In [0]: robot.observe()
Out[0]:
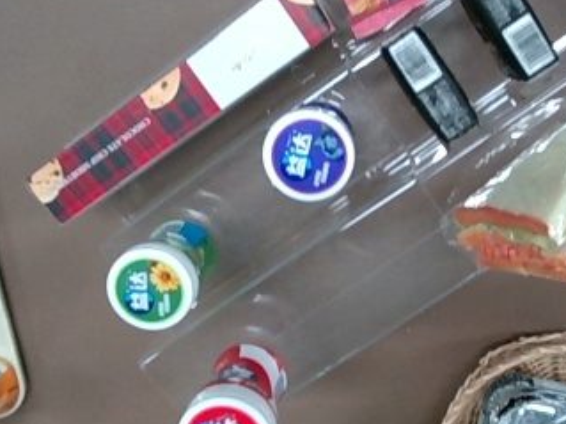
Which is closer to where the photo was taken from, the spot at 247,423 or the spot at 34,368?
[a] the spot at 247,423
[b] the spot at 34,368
a

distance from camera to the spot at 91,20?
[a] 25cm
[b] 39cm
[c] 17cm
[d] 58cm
d

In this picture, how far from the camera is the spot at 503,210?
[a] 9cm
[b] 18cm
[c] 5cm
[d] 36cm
d

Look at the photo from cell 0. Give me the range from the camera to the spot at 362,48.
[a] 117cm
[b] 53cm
b

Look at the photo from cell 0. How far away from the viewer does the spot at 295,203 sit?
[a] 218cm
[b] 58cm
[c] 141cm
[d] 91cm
b

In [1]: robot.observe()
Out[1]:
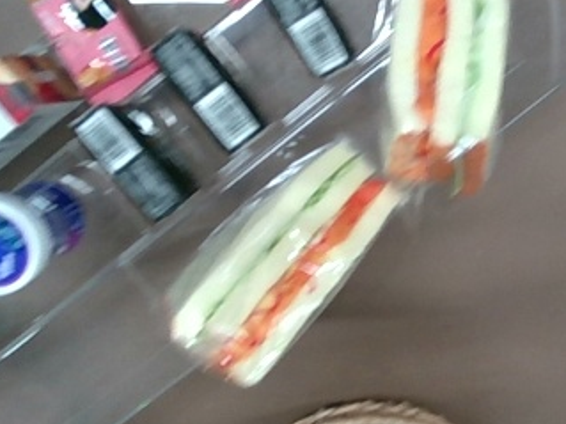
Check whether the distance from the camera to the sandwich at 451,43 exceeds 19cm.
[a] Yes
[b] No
a

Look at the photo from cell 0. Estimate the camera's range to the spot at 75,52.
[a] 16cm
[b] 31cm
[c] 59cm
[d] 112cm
c

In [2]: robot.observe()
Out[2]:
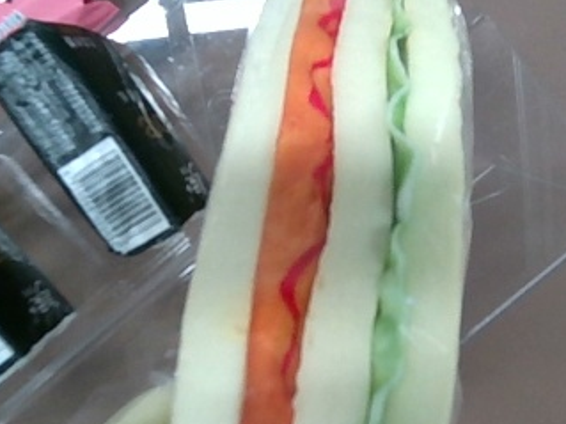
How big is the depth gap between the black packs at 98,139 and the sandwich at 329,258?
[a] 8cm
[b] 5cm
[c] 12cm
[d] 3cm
a

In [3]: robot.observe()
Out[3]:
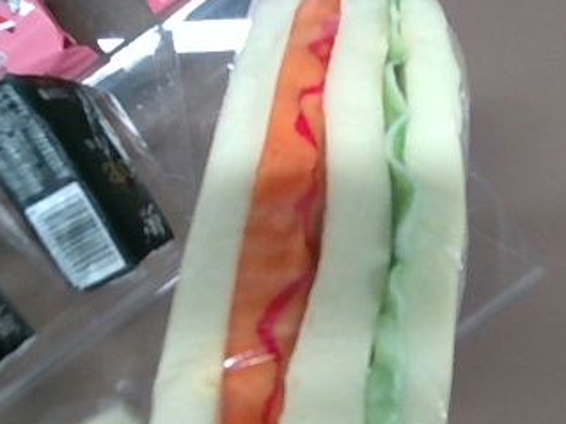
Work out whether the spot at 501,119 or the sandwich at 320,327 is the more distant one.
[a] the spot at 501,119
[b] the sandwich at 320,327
a

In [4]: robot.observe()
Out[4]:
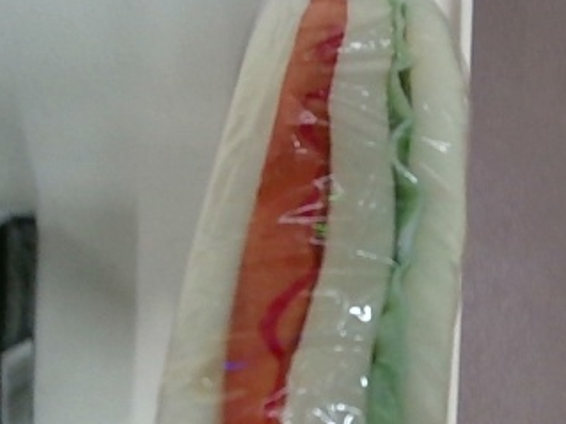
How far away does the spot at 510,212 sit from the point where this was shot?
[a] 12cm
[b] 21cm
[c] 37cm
b

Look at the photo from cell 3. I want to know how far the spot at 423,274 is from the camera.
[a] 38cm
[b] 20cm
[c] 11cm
c

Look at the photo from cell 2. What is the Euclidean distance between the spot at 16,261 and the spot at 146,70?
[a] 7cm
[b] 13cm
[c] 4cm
b

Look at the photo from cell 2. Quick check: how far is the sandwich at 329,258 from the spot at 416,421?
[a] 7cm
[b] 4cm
b

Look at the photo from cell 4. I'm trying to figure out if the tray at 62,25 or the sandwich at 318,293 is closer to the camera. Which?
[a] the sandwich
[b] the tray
a

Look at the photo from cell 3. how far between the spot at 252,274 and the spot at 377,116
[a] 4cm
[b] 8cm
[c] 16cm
a

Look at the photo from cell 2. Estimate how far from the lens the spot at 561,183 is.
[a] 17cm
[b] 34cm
b

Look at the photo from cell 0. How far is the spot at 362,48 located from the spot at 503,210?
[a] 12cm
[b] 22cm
b

